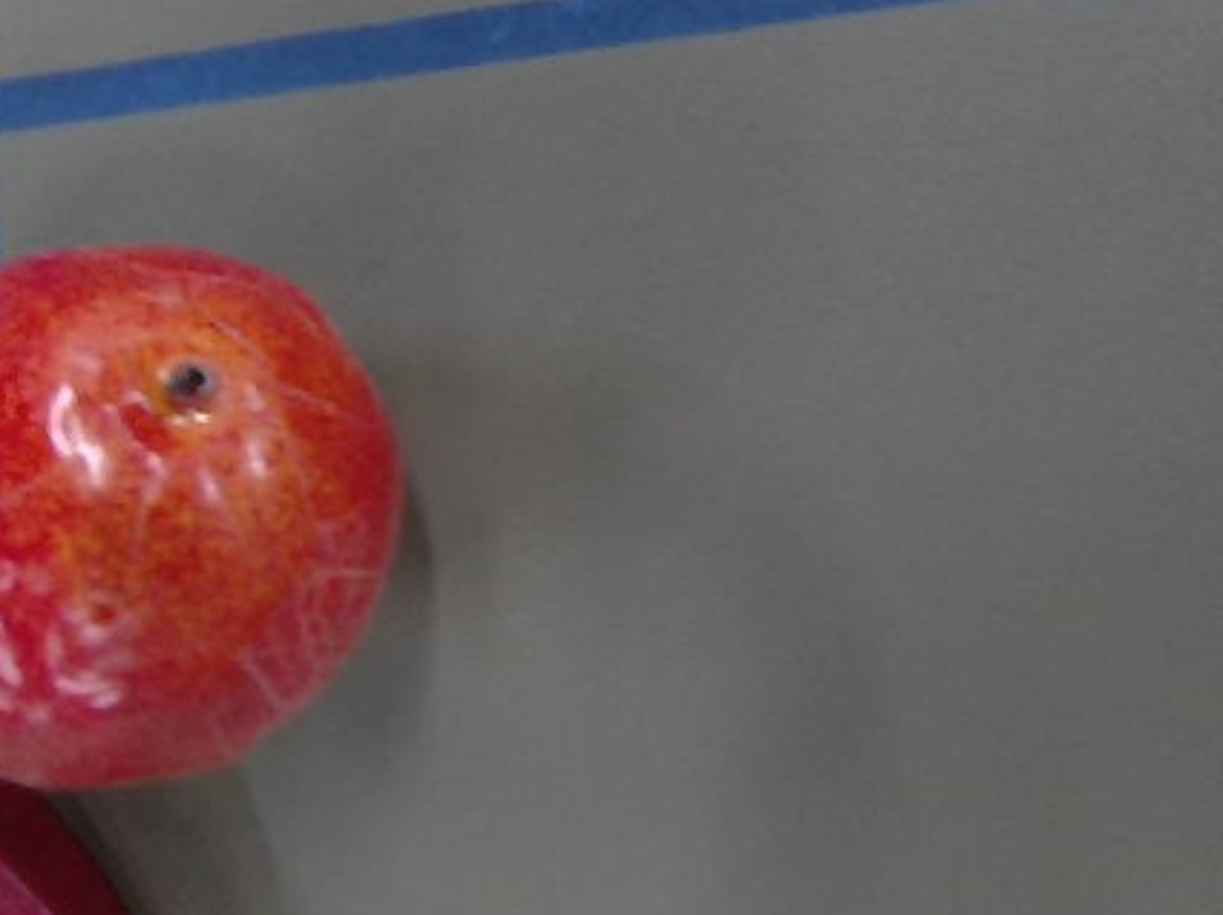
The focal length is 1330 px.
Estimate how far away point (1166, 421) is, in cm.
21.2
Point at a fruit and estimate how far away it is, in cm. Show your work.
Position in the image: (119, 467)
Edges: (122, 248), (122, 781)
Size in pixels = 781 - 248 = 533 px
Actual size ≈ 7.4 cm
Depth = focal length · actual size / size in pixels = 1330 · 7.4 / 533 = 18.5 cm
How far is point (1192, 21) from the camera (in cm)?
21.2
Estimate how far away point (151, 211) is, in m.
0.25
